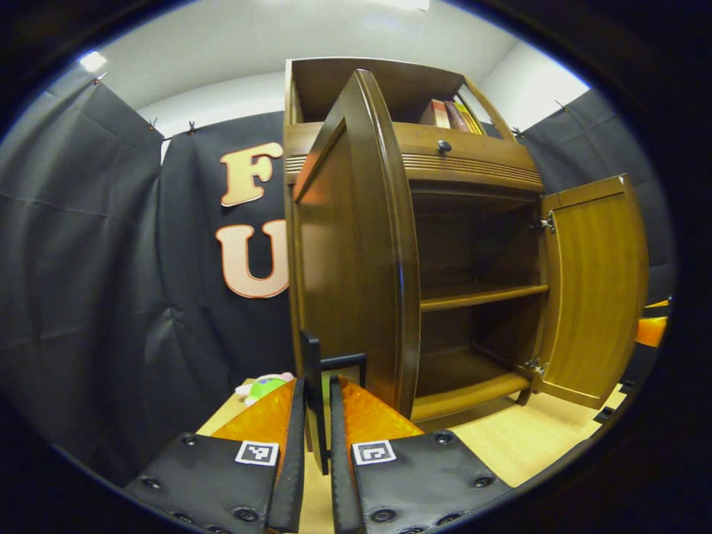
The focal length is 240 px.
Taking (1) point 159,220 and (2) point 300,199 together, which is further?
(1) point 159,220

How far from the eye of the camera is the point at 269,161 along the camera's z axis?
2.785ft

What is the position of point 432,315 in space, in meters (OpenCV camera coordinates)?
(0.277, 0.193, 0.805)

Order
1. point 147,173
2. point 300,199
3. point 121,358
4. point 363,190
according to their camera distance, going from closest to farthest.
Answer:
point 363,190 < point 300,199 < point 121,358 < point 147,173

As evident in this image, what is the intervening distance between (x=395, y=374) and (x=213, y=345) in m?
1.016

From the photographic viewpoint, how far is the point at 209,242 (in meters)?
0.837

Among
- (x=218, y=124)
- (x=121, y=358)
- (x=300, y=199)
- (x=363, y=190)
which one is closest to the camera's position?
(x=363, y=190)

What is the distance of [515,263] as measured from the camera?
55.8 cm

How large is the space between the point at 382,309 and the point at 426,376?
2.067ft

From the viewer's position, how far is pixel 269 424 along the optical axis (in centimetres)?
7.4

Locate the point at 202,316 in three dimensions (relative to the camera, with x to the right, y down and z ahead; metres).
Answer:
(-0.648, 0.242, 0.837)

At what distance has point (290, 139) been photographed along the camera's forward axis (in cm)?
37.2

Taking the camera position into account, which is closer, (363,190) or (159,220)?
(363,190)

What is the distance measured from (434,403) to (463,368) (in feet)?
0.754

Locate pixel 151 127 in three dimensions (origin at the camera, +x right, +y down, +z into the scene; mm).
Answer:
(-950, -818, 631)

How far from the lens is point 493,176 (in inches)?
15.95

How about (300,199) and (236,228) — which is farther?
(236,228)

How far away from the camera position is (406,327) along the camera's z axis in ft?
0.427

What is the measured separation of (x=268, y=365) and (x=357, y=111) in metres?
1.031

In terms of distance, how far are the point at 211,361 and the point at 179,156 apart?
113.9cm

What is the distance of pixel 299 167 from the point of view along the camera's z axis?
36.4 centimetres

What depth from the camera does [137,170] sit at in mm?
590

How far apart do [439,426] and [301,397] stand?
55.5cm
